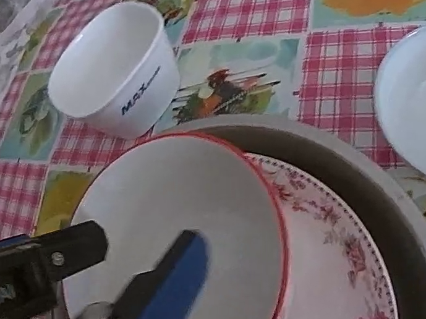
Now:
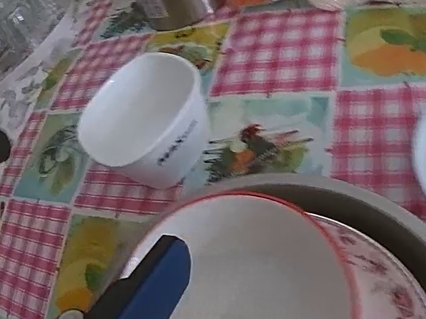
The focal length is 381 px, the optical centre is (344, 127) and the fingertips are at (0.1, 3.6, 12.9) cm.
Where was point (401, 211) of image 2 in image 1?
[355, 153]
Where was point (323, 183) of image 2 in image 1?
[282, 125]
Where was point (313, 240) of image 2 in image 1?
[247, 180]
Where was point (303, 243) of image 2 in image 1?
[238, 183]
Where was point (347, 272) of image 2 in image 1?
[279, 212]
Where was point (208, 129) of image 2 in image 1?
[176, 76]
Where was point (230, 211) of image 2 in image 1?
[168, 153]
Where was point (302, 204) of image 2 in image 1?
[246, 145]
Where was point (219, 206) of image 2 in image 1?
[160, 147]
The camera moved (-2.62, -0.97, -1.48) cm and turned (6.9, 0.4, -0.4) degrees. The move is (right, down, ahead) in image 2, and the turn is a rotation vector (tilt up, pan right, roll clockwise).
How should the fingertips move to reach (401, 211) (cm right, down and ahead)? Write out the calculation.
In image 1: (355, 153)
Lens distortion: small
Corrected for the turn = (355, 153) rotated by (-6.9, -0.4, 0.4) degrees = (352, 200)
Shift in x = 352 - 401 = -49 px
Pixels from centre = 352 - 344 = 8 px
Depth = (focal length * move right - pixels from centre * move ahead) / shift = (381 * (-2.62) - 8 * (-1.48)) / (-49) = (-998.22 - (-11.84)) / (-49) = -986.38 / (-49) = 20.1 cm
Right of the camera = (x - centre x) * depth / focal length = (401 - 344) * 20.1 / 381 = 3.0 cm
Down from the camera = (y - centre y) * depth / focal length = (211 - 127) * 20.1 / 381 = 4.4 cm
Offset = (right, down, depth) - fingertips = (3.0, 4.4, 20.1) - (0.1, 3.6, 12.9) = (2.9, 0.8, 7.2) cm
Between the fingers? no
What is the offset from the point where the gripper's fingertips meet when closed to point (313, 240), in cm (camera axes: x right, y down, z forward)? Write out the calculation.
In image 1: (247, 180)
Lens distortion: small
Corrected for the turn = (247, 180) rotated by (-6.9, -0.4, 0.4) degrees = (241, 227)
Shift in x = 241 - 313 = -72 px
Pixels from centre = 241 - 344 = -103 px
Depth = (focal length * move right - pixels from centre * move ahead) / shift = (381 * (-2.62) - (-103) * (-1.48)) / (-72) = (-998.22 - 152.44) / (-72) = -1150.66 / (-72) = 16.0 cm
Right of the camera: about -1.3 cm
Down from the camera: about 4.9 cm
Offset = (right, down, depth) - fingertips = (-1.3, 4.9, 16.0) - (0.1, 3.6, 12.9) = (-1.4, 1.3, 3.1) cm
Between the fingers? no
